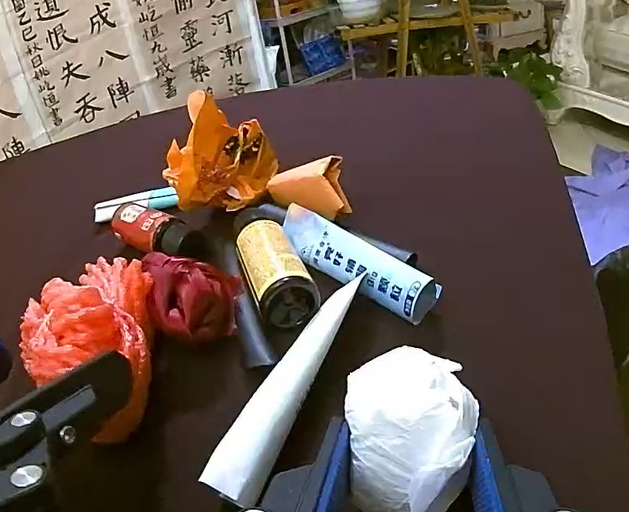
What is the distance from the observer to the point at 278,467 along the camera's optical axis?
0.137m

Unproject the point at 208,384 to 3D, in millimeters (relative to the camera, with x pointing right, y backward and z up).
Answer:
(-41, -172, -47)

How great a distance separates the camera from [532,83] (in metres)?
1.378

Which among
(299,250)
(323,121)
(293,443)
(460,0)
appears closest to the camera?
(293,443)

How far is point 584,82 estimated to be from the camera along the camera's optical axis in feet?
4.654

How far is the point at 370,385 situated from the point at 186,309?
87 mm

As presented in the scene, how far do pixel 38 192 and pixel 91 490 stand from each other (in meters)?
0.356

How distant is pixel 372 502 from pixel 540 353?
0.272 ft

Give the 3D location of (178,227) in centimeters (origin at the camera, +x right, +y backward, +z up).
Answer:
(-6.8, -23.1, 1.5)

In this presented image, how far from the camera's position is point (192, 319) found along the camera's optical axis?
6.78 inches

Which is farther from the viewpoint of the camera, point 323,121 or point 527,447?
point 323,121

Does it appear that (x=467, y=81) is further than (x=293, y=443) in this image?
Yes

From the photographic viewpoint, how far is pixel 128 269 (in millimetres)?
179

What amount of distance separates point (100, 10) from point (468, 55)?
111.9 centimetres

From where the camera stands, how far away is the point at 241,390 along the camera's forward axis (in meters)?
0.165

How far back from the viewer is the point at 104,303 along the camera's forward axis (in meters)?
0.158

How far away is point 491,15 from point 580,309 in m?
1.414

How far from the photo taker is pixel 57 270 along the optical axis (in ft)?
0.898

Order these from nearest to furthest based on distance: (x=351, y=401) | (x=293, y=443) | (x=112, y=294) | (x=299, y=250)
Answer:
(x=351, y=401) → (x=293, y=443) → (x=112, y=294) → (x=299, y=250)

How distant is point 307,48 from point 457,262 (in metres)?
1.562

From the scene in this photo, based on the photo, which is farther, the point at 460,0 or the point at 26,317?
the point at 460,0

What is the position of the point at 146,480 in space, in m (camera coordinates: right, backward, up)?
(-0.062, -0.144, -0.074)

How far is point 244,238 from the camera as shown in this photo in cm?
20.5
